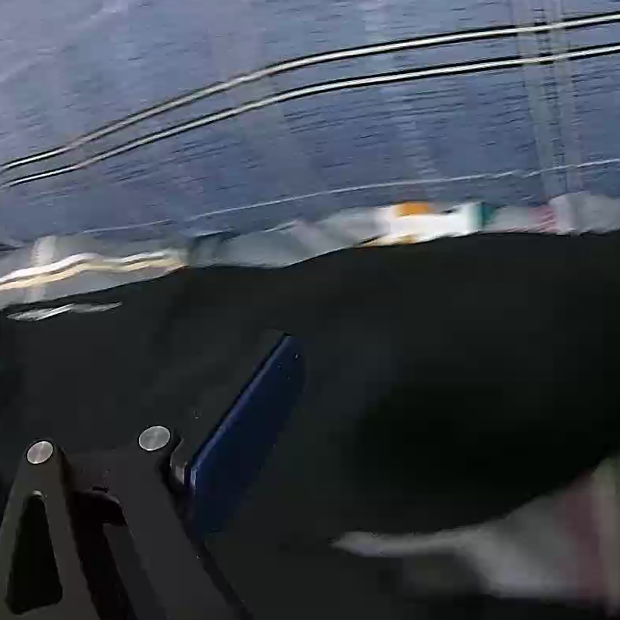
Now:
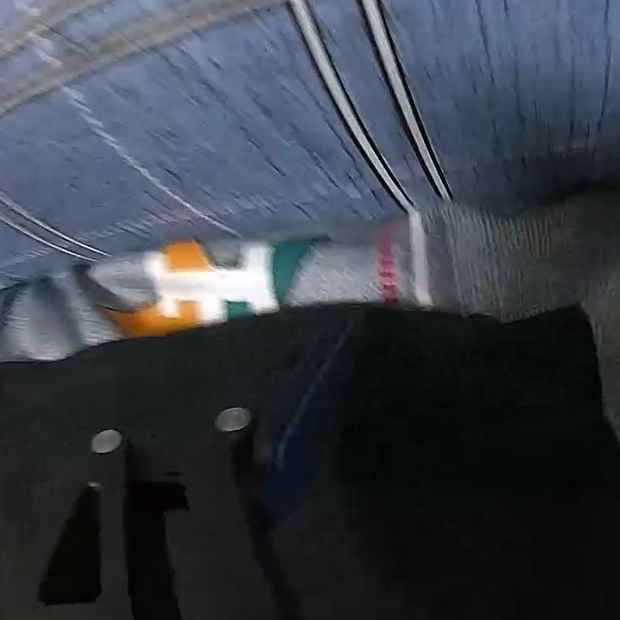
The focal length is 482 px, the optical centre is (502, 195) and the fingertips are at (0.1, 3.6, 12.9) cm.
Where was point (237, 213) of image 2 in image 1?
[461, 180]
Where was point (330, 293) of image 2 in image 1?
[510, 227]
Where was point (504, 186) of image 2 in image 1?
[610, 179]
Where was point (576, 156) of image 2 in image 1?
out of view
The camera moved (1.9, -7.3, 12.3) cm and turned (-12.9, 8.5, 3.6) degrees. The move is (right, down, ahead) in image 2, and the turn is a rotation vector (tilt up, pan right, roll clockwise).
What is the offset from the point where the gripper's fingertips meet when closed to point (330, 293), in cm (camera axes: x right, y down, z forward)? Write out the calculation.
In image 1: (510, 227)
Lens distortion: small
Without the rotation = (510, 227) rotated by (12.9, -8.5, -3.6) degrees = (436, 119)
Parallax in y = 119 - 293 = -174 px
Pixels from centre = 119 - 195 = -76 px
Depth = (focal length × move down - pixels from centre × move ahead) / parallax = (482 × (-7.3) - (-76) × 12.3) / (-174) = (-3518.6 - (-934.8)) / (-174) = -2583.8 / (-174) = 14.8 cm
Right of the camera ≈ -5.6 cm
Down from the camera ≈ 3.2 cm
From the fingertips = (right, down, depth) - fingertips = (-5.6, 3.2, 14.8) - (0.1, 3.6, 12.9) = (-5.7, -0.4, 1.9) cm
Between the fingers? no
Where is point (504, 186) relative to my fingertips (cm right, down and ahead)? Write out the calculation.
In image 1: (610, 179)
Lens distortion: small
Without the rotation = (610, 179) rotated by (12.9, -8.5, -3.6) degrees = (534, 64)
Parallax in y = 64 - 186 = -122 px
Pixels from centre = 64 - 195 = -131 px
Depth = (focal length × move down - pixels from centre × move ahead) / parallax = (482 × (-7.3) - (-131) × 12.3) / (-122) = (-3518.6 - (-1611.3)) / (-122) = -1907.3 / (-122) = 15.6 cm
Right of the camera = (x - centre x) × depth / focal length = (504 - 502) × 15.6 / 482 = 0.1 cm
Down from the camera = (y - centre y) × depth / focal length = (186 - 195) × 15.6 / 482 = -0.3 cm
From the fingertips = (right, down, depth) - fingertips = (0.1, -0.3, 15.6) - (0.1, 3.6, 12.9) = (0.0, -3.9, 2.7) cm
Between the fingers? no
